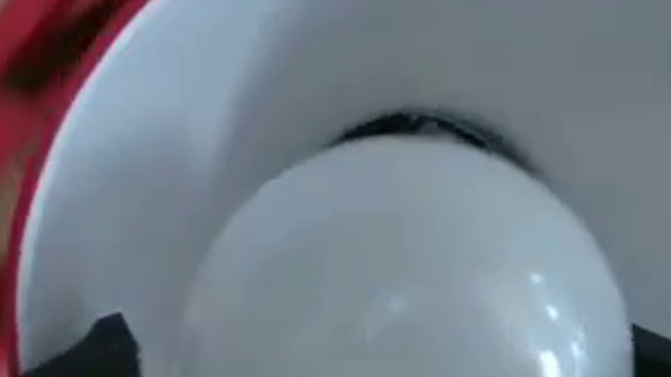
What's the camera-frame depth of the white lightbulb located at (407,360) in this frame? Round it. roughly 8 cm
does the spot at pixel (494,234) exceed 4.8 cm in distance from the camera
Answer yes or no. yes
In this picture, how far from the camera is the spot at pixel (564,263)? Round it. roughly 9 cm
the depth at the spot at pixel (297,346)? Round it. roughly 9 cm
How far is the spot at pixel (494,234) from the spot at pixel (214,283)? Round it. roughly 4 cm
